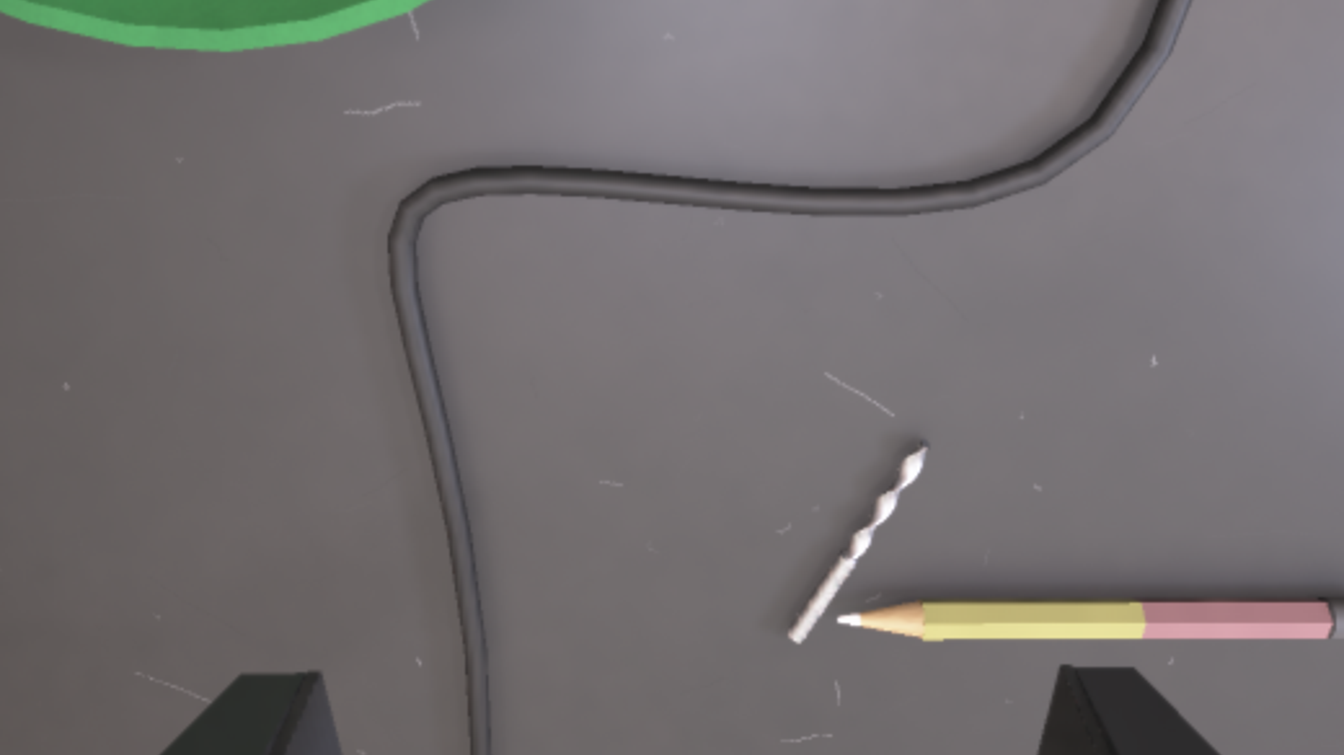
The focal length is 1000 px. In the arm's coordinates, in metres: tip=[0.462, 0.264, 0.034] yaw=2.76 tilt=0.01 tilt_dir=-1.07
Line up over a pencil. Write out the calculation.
Pencil: at (1130, 619)
Where the gripper would land: (702, 324)
Offset right in the image ≈ 0.106 m
Offset up in the image ≈ -0.075 m
Image right, in the arm's axes = (cos(yaw), sin(yaw)) = (cos(2.76), sin(2.76)) = (-0.928, 0.372)
Image up, in the arm's axes = (-sin(yaw), cos(yaw)) = (-0.372, -0.928)
Move = offset right × image right + offset up × image up = 0.106 × (-0.928, 0.372) + (-0.075) × (-0.372, -0.928) = (-0.070, 0.109) m
Target = tip + move = (0.462, 0.264) + (-0.070, 0.109) = (0.392, 0.373) m
Distance to move = √((-0.070)² + 0.109²) = 0.130 m
Already lined up (within 0.02 m)? 0.130 ≥ 0.02, so no
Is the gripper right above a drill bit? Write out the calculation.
Drill bit: at (856, 546)
Where the gripper would land: (702, 324)
Offset right in the image ≈ 0.037 m
Offset up in the image ≈ -0.057 m
Image right, in the arm's axes = (cos(yaw), sin(yaw)) = (cos(2.76), sin(2.76)) = (-0.928, 0.372)
Image up, in the arm's axes = (-sin(yaw), cos(yaw)) = (-0.372, -0.928)
Move = offset right × image right + offset up × image up = 0.037 × (-0.928, 0.372) + (-0.057) × (-0.372, -0.928) = (-0.013, 0.067) m
Target = tip + move = (0.462, 0.264) + (-0.013, 0.067) = (0.449, 0.331) m
Distance to move = √((-0.013)² + 0.067²) = 0.068 m
Lined up (within 0.02 m)? 0.068 ≥ 0.02, so no
